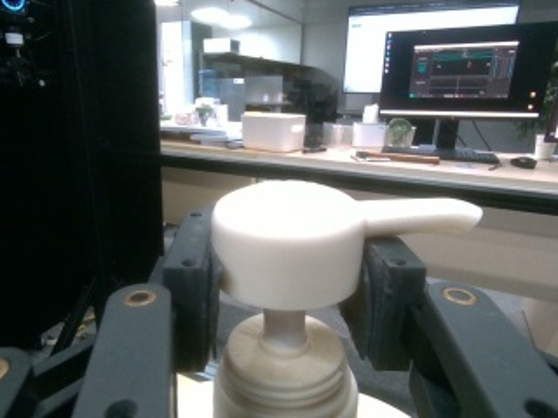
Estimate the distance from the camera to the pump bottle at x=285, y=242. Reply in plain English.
Looks like 0.08 meters.

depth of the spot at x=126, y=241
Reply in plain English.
1.33 meters from the camera.

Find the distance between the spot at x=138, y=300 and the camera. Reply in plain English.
The camera is 0.07 meters from the spot at x=138, y=300.

